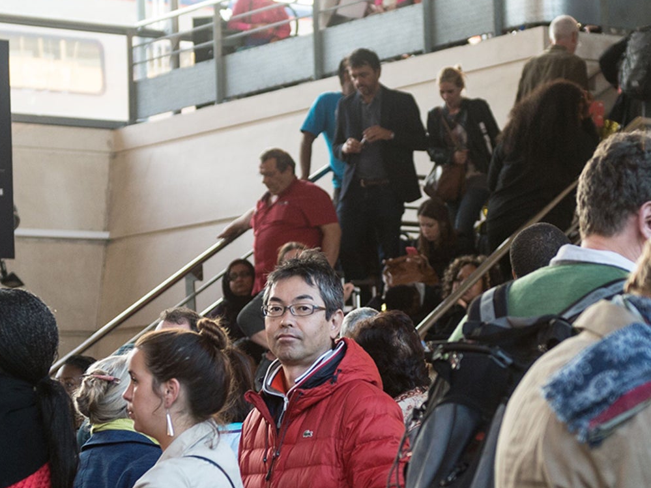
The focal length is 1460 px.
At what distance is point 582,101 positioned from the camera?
26.6ft

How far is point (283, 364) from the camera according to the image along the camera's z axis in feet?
12.8

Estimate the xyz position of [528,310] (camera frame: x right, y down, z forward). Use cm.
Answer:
(37, 12, 266)

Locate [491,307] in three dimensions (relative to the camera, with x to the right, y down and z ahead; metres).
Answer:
(0.31, 0.12, 2.69)

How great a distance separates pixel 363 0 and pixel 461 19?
1.39 meters

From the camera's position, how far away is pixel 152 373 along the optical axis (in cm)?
350

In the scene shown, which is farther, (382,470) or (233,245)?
(233,245)

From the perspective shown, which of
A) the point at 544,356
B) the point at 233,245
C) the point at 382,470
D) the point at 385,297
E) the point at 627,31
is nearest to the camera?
the point at 544,356

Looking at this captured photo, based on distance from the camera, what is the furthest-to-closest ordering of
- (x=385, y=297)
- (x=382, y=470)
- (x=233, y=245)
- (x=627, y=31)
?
(x=233, y=245) > (x=627, y=31) > (x=385, y=297) > (x=382, y=470)

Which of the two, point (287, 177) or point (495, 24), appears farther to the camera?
point (495, 24)

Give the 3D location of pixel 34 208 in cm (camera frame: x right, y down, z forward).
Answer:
(-278, -34, 1389)

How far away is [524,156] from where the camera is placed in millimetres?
8136

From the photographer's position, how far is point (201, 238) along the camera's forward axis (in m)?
13.5

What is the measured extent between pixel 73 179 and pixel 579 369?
12.5m

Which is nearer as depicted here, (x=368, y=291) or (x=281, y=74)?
(x=368, y=291)

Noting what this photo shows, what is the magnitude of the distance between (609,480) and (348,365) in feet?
6.21

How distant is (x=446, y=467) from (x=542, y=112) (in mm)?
5856

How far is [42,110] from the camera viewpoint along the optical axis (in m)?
14.3

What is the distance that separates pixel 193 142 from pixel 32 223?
1.73 metres

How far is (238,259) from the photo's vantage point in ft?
30.9

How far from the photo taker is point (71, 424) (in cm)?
363

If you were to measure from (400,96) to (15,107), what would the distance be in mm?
5876

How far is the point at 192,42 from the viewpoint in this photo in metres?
15.1
